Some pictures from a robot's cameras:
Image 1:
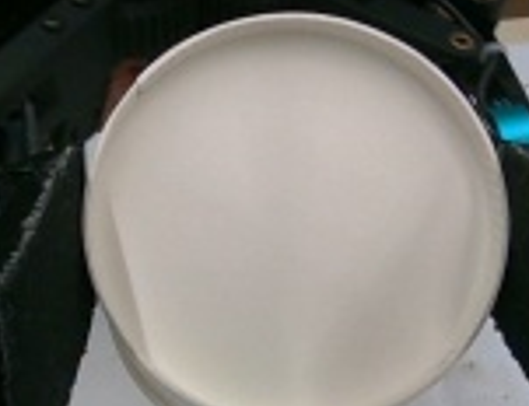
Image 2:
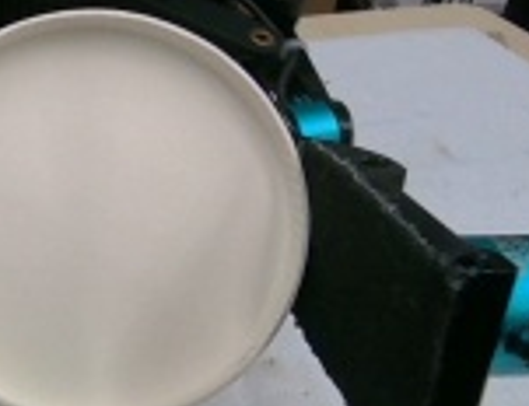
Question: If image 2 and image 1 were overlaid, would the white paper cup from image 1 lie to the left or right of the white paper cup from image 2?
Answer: Right.

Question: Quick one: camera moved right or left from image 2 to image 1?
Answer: Left.

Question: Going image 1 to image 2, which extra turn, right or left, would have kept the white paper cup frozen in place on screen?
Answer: Left.

